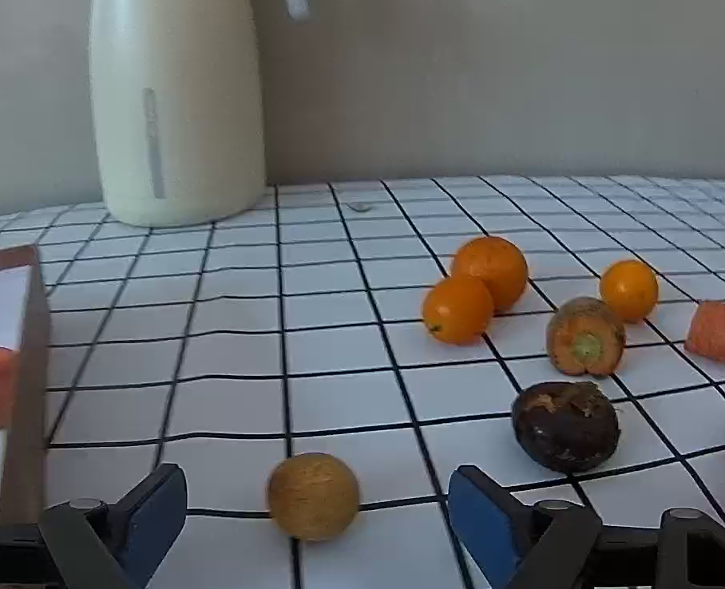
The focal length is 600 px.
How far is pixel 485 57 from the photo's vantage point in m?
0.530

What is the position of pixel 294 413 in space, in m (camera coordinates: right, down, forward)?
(-0.026, 0.046, 0.228)

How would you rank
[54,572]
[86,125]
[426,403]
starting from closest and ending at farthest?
[54,572]
[426,403]
[86,125]

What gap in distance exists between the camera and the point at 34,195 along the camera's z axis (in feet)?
1.689

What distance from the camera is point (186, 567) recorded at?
0.156 meters

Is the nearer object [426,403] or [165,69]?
[426,403]

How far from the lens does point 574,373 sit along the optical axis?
24.8 centimetres

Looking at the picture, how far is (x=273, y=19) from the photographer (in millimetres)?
490

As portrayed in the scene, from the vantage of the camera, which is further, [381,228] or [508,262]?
[381,228]

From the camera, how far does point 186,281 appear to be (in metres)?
0.342

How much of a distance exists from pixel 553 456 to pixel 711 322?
0.128m

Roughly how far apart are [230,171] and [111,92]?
0.108 metres

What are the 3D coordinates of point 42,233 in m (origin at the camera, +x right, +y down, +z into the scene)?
(-0.255, -0.053, 0.431)

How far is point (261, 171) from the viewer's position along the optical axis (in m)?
0.469

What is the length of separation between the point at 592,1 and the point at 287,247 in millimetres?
406

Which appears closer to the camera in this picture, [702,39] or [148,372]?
[148,372]

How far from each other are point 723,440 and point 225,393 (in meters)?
0.206

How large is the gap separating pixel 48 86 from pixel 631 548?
569 millimetres

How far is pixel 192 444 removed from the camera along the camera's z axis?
0.685 ft

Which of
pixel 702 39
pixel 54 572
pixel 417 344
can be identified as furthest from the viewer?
pixel 702 39

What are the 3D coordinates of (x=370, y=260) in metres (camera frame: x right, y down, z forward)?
(0.005, -0.021, 0.367)

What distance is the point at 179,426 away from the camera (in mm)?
218

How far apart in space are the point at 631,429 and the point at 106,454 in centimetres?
20.1
